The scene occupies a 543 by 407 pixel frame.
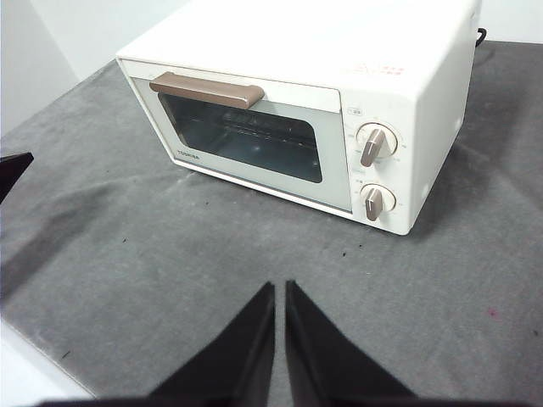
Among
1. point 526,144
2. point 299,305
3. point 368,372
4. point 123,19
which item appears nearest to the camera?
point 368,372

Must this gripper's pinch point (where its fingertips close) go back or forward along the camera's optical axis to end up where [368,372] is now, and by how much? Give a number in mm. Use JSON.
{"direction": "back", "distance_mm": 51}

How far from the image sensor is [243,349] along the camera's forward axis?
0.265ft

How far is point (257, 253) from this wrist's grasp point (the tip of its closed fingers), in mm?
347

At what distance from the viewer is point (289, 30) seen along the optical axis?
1.298ft

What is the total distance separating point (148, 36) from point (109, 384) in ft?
1.289

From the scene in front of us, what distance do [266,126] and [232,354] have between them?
1.168 ft

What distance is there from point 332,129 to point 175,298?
264 millimetres

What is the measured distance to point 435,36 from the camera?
1.087 feet

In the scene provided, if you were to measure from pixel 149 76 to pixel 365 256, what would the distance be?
325mm

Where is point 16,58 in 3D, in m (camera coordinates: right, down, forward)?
(-0.910, -0.500, 1.330)

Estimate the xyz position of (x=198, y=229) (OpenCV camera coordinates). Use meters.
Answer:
(-0.107, 0.036, 0.514)

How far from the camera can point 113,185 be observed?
61.6cm

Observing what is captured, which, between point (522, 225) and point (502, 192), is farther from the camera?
point (502, 192)

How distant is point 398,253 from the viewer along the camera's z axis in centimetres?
42.9

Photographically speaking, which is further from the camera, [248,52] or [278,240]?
[278,240]

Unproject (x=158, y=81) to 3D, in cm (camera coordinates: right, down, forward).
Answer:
(-12.9, -13.0, 41.3)

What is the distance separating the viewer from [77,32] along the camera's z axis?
125.5 cm

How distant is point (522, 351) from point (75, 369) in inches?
17.36

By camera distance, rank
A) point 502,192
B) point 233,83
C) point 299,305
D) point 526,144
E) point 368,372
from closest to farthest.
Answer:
point 368,372
point 299,305
point 233,83
point 502,192
point 526,144

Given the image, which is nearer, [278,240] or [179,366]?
[179,366]

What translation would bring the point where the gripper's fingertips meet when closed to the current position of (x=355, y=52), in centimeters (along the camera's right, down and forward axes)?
(6.7, -16.2, 21.6)

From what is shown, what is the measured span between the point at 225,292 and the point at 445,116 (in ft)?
0.992

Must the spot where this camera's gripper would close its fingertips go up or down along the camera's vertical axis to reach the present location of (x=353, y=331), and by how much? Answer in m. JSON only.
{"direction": "down", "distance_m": 0.099}

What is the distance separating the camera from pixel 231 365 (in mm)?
75

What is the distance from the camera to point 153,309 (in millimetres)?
443

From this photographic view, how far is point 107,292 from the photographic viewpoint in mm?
472
